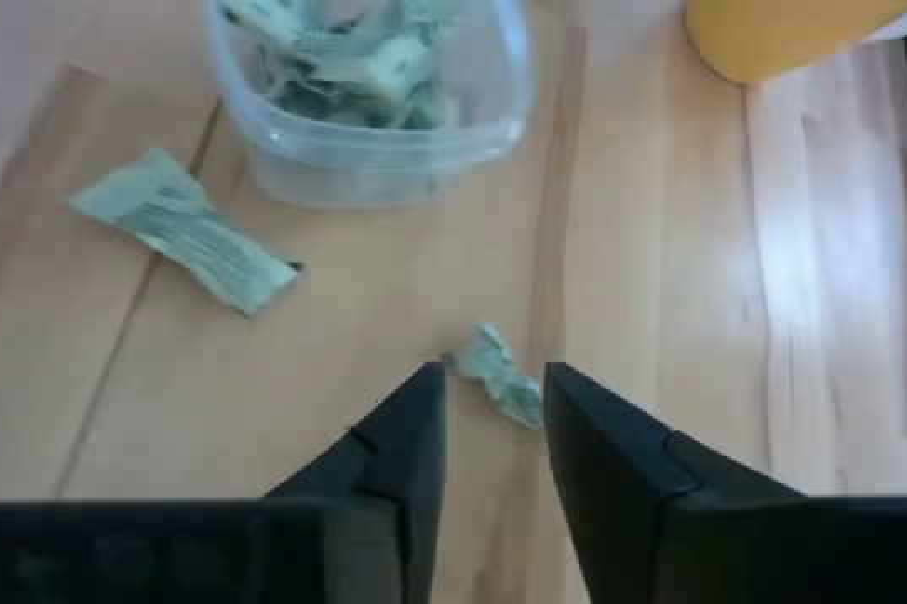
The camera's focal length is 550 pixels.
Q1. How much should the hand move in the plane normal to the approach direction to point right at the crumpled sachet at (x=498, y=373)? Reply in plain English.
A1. You'd move 0.3 centimeters to the right and 2.5 centimeters down.

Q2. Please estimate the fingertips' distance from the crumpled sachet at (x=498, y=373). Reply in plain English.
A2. 6.1 centimeters from the fingertips.

